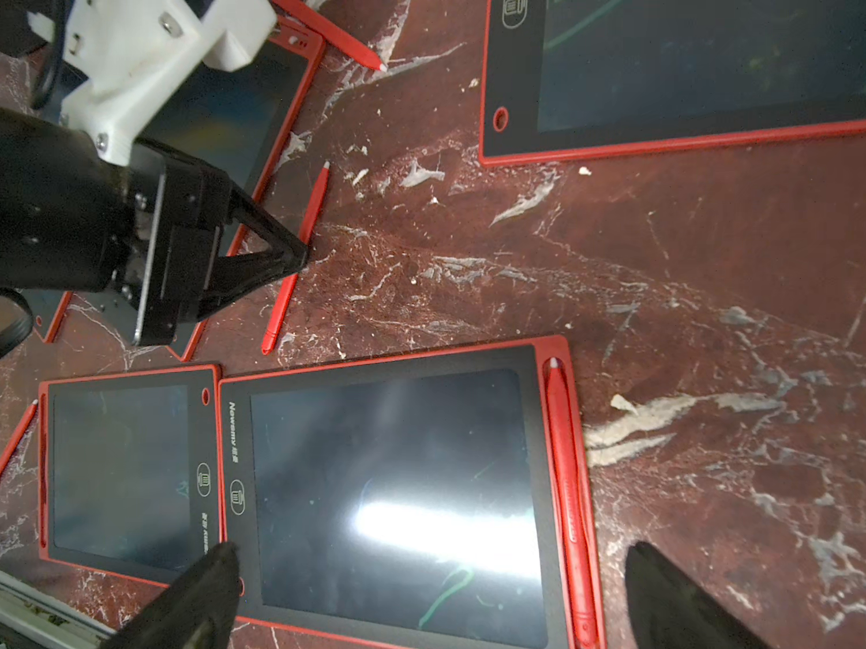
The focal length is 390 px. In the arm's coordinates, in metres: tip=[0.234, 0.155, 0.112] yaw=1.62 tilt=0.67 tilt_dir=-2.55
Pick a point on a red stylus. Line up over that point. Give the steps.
Red stylus: at (29, 414)
Going straight down, the gripper lands at: (509, 474)
Gap right in the picture ≈ -0.438 m
Gap up in the picture ≈ 0.011 m
Picture right, in the arm's axes = (cos(yaw), sin(yaw)) = (cos(1.62), sin(1.62)) = (-0.049, 0.999)
Picture up, in the arm's axes = (-sin(yaw), cos(yaw)) = (-0.999, -0.049)
Move = gap right × picture right + gap up × picture up = -0.438 × (-0.049, 0.999) + 0.011 × (-0.999, -0.049) = (0.010, -0.438) m
Goal = tip + move = (0.234, 0.155) + (0.010, -0.438) = (0.244, -0.283) m
Distance to move = √(0.010² + (-0.438)²) = 0.438 m
Lined up to begin with (within 0.02 m)? 0.438 ≥ 0.02, so no
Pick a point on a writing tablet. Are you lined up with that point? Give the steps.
Writing tablet: at (386, 471)
Going straight down, the gripper lands at: (509, 474)
Gap right in the picture ≈ -0.067 m
Gap up in the picture ≈ -0.005 m
Picture right, in the arm's axes = (cos(yaw), sin(yaw)) = (cos(1.62), sin(1.62)) = (-0.049, 0.999)
Picture up, in the arm's axes = (-sin(yaw), cos(yaw)) = (-0.999, -0.049)
Move = gap right × picture right + gap up × picture up = -0.067 × (-0.049, 0.999) + (-0.005) × (-0.999, -0.049) = (0.008, -0.067) m
Goal = tip + move = (0.234, 0.155) + (0.008, -0.067) = (0.242, 0.088) m
Distance to move = √(0.008² + (-0.067)²) = 0.067 m
Lined up (within 0.02 m)? 0.067 ≥ 0.02, so no
